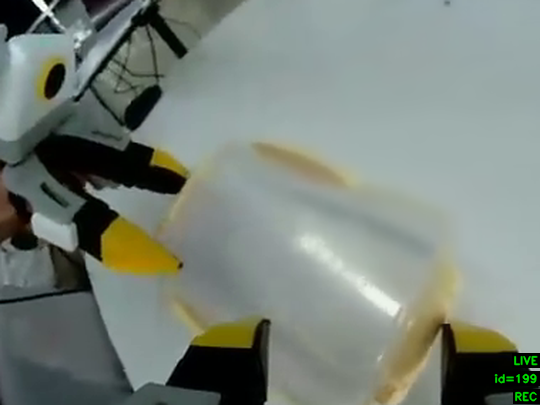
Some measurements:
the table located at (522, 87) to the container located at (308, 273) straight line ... 24 cm
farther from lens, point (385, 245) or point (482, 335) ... Point (385, 245)
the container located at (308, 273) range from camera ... 21 cm
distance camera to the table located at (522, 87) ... 18 cm
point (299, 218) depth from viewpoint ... 23 cm
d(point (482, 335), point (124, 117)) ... 61 cm
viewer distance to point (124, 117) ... 53 cm
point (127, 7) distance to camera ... 53 cm
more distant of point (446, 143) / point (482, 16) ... Point (482, 16)
